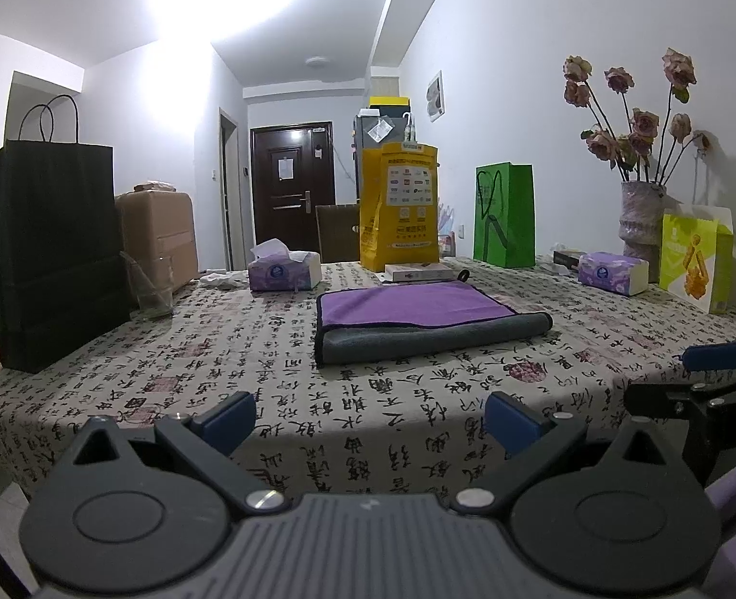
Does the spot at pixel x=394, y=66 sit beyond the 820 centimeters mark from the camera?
no
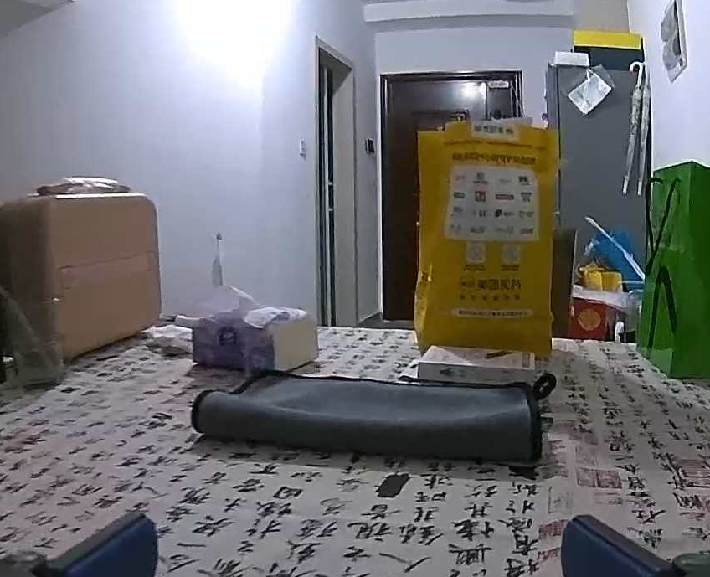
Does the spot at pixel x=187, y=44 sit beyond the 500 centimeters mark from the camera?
no
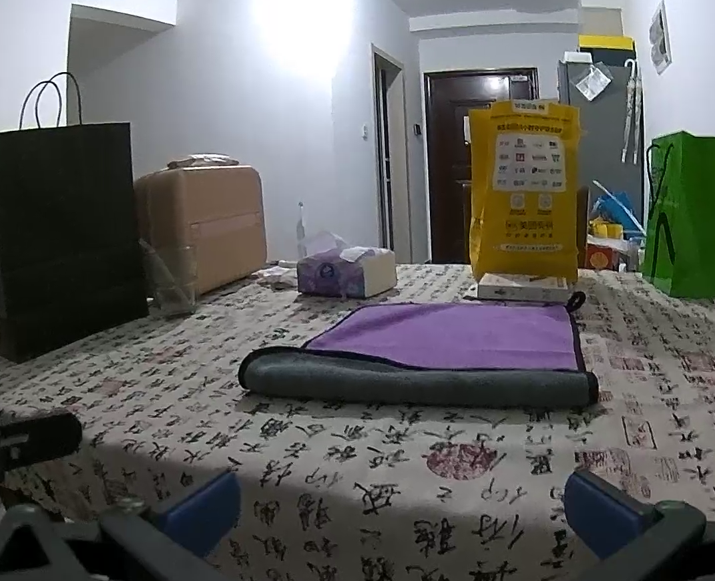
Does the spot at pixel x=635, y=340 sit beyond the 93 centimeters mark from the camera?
no
